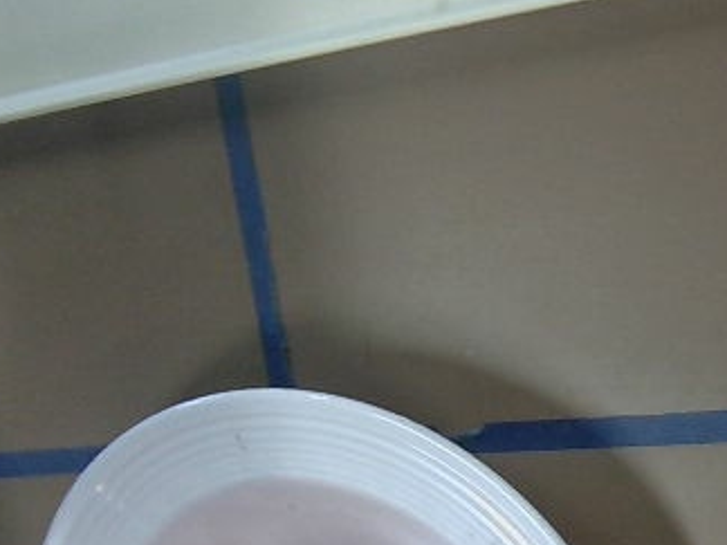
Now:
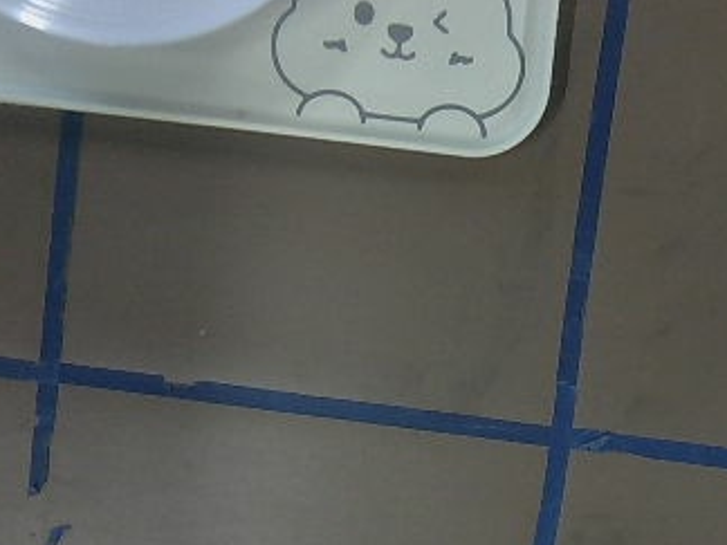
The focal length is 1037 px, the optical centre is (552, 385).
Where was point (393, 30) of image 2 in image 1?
out of view
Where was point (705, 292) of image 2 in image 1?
out of view
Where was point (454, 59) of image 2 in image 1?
out of view
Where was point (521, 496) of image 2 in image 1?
out of view
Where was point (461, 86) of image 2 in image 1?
out of view
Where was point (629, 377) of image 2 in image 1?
out of view
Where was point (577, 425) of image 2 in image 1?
out of view
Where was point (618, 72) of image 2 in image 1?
out of view
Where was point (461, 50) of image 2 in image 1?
out of view
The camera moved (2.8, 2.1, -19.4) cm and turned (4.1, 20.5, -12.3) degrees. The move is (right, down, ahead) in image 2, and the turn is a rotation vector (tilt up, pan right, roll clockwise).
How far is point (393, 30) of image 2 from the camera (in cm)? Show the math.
In image 1: out of view, so can't triangulate
Depth by eye ≈ 47.5 cm
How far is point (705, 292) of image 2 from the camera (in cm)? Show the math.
In image 1: out of view, so can't triangulate
Depth by eye ≈ 49.2 cm
